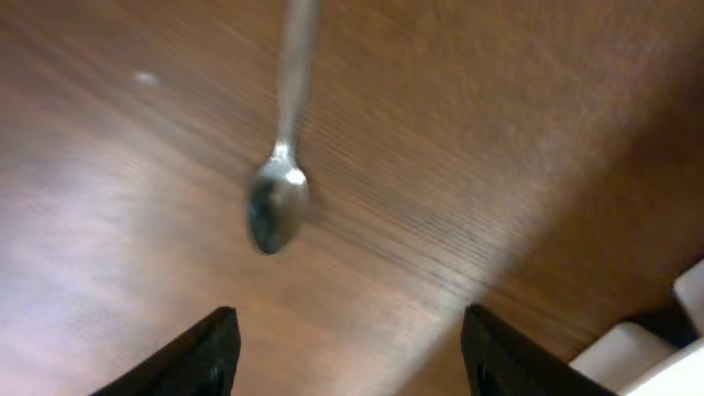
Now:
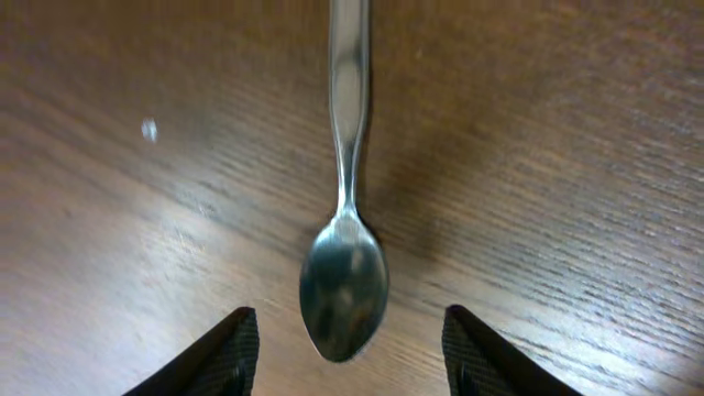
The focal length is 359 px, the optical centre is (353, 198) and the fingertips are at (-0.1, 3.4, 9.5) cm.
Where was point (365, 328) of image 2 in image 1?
[287, 234]
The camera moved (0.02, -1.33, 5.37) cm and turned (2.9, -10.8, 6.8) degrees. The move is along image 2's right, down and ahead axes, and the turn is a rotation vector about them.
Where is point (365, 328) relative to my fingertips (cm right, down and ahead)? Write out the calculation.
Match in image 1: (287, 234)
Lens distortion: small
Without the rotation = (287, 234) rotated by (-2.9, 10.8, -6.8) degrees = (361, 255)
Disparity in y = 255 - 328 = -73 px
Pixels from centre = 255 - 198 = 57 px
Depth = (focal length * move down - pixels from centre * move ahead) / disparity = (359 * (-1.33) - 57 * 5.37) / (-73) = (-477.47 - 306.09) / (-73) = -783.56 / (-73) = 10.7 cm
Right of the camera = (x - centre x) * depth / focal length = (365 - 353) * 10.7 / 359 = 0.4 cm
Down from the camera = (y - centre y) * depth / focal length = (328 - 198) * 10.7 / 359 = 3.9 cm
From the fingertips = (right, down, depth) - fingertips = (0.4, 3.9, 10.7) - (-0.1, 3.4, 9.5) = (0.5, 0.5, 1.2) cm
Between the fingers? maybe
